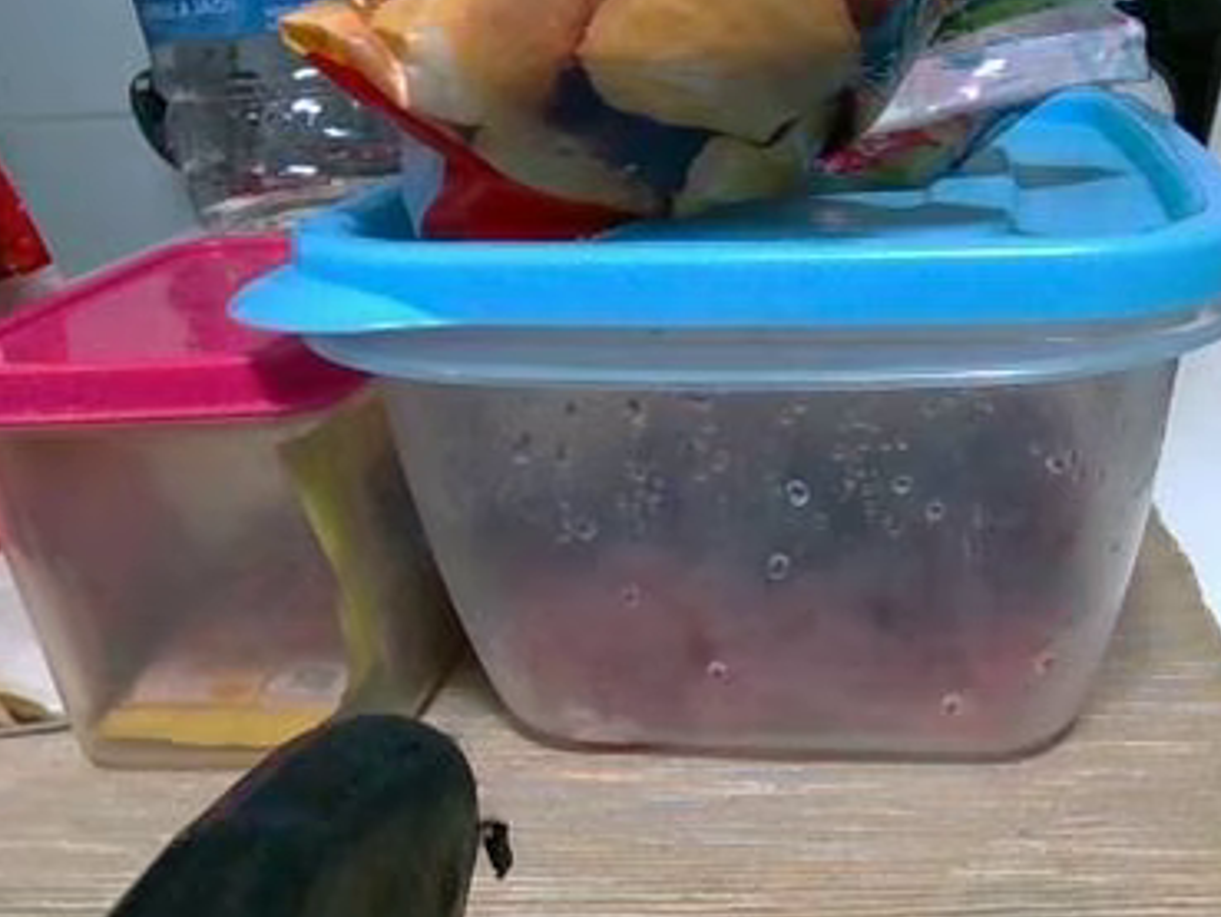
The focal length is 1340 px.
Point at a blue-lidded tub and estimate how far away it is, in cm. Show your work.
Position in the image: (782, 478)
Edges: (737, 214), (811, 752)
Span in the image = sqrt((811 - 737)^2 + (752 - 214)^2) = 543 px
Real span: about 7.4 cm
Depth = focal length * real span / span in the image = 1340 * 7.4 / 543 = 18.3 cm
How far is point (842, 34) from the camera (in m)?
0.157
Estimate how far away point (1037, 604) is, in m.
0.182
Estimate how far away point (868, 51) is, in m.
0.161
